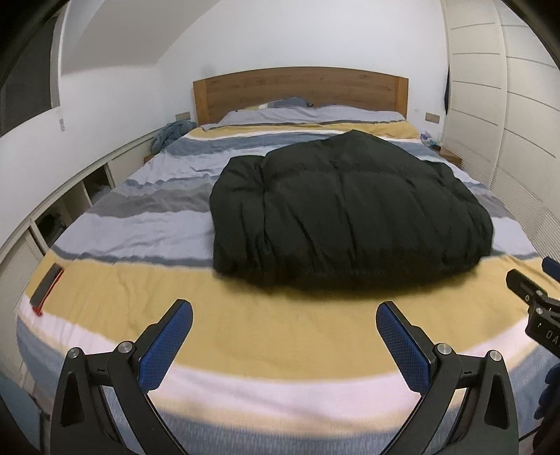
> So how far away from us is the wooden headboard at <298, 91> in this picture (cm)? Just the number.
141.6
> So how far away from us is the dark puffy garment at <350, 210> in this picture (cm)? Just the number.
26.1
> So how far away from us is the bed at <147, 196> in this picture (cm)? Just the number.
60.1
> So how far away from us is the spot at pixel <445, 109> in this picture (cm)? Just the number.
127.9
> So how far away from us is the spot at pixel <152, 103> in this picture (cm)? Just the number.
142.8
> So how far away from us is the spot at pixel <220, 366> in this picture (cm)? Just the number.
21.7
